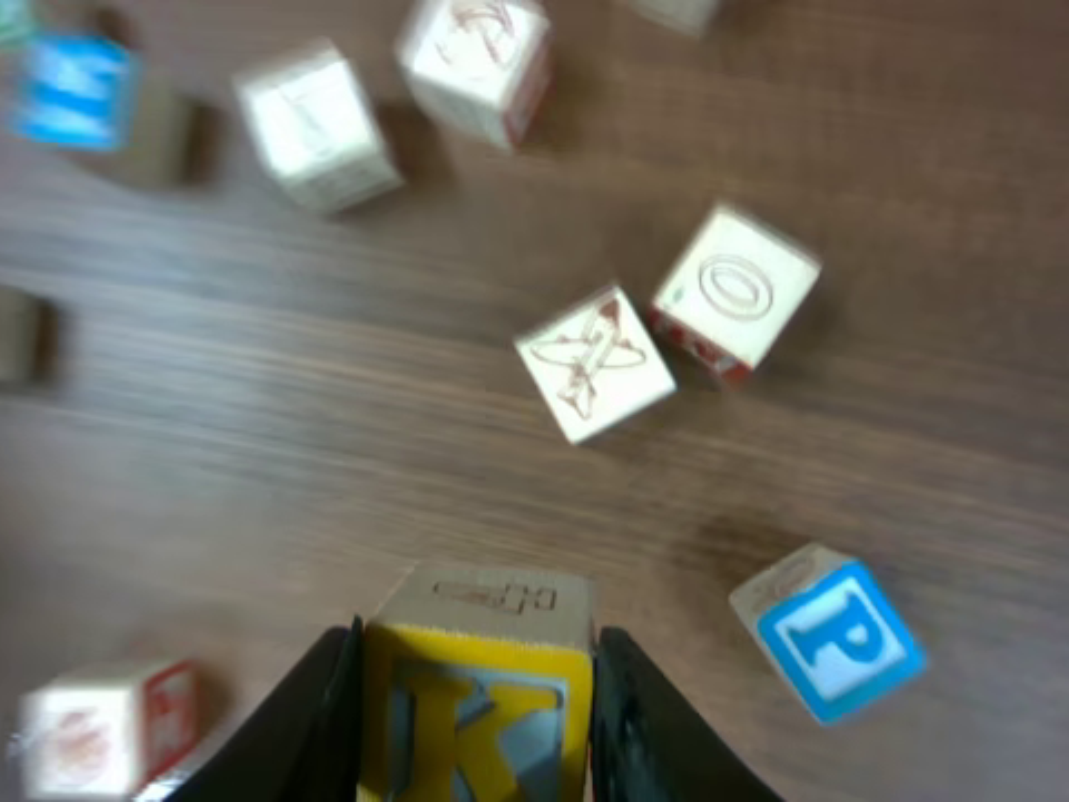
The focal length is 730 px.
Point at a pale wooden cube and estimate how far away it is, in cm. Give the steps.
Pixel: (324, 154)
Opposite edges: (258, 156), (371, 107)
Size in the image = sqrt((371 - 258)**2 + (156 - 107)**2) = 123 px
Physical size ~ 3.4 cm
Distance from the camera = focal length * physical size / size in the image = 730 * 3.4 / 123 = 20.2 cm
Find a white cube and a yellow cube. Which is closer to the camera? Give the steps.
White cube: pixel (591, 357), depth ~ 18.4 cm
Yellow cube: pixel (477, 680), depth ~ 8.7 cm
Comparison: 8.7 < 18.4
Closer: yellow cube
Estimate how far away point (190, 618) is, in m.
0.225
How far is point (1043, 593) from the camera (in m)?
0.194
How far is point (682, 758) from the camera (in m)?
0.062
